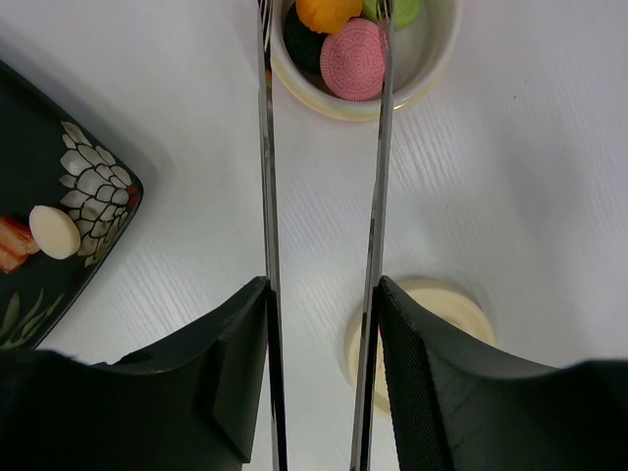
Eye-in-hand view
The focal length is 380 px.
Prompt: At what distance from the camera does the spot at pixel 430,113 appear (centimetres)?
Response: ~27.2 cm.

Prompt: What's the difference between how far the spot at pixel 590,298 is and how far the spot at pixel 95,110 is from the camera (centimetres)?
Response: ~4.1 cm.

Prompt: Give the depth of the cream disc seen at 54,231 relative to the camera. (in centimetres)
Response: ~25.6 cm.

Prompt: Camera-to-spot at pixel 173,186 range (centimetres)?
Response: ~27.7 cm.

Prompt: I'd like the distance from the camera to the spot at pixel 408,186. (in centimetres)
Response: ~28.2 cm.

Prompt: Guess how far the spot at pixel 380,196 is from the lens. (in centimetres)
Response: ~28.0 cm.

